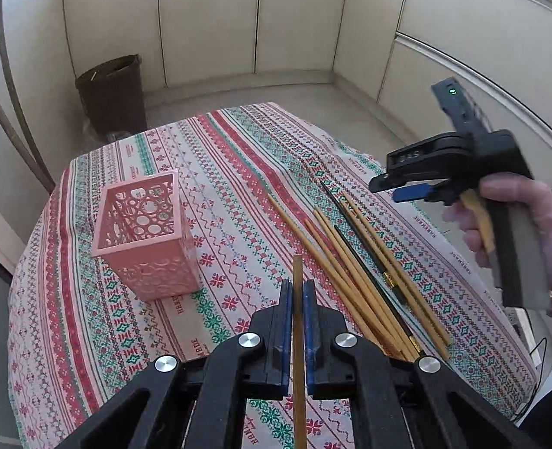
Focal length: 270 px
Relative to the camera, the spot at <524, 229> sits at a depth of 13 centimeters.
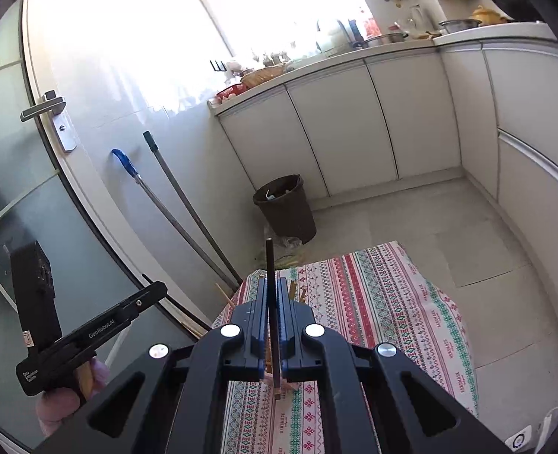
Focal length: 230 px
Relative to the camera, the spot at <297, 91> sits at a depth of 95 centimeters.
